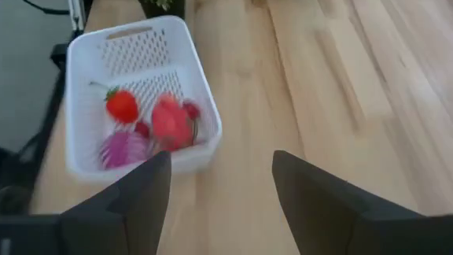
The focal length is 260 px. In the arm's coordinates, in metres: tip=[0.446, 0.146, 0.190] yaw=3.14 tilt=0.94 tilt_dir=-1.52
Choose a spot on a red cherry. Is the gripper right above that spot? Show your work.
Red cherry: at (192, 109)
Spot straight below the gripper: (225, 231)
Offset right in the image ≈ -0.035 m
Offset up in the image ≈ 0.139 m
Image right, in the arm's axes = (cos(yaw), sin(yaw)) = (cos(3.14), sin(3.14)) = (-1.000, 0.002)
Image up, in the arm's axes = (-sin(yaw), cos(yaw)) = (-0.002, -1.000)
Move = offset right · image right + offset up · image up = -0.035 · (-1.000, 0.002) + 0.139 · (-0.002, -1.000) = (0.035, -0.139) m
New position = tip + move = (0.446, 0.146) + (0.035, -0.139) = (0.481, 0.007) m
Length of the move = √(0.035² + (-0.139)²) = 0.143 m
Lined up (within 0.02 m)? 0.143 ≥ 0.02, so no
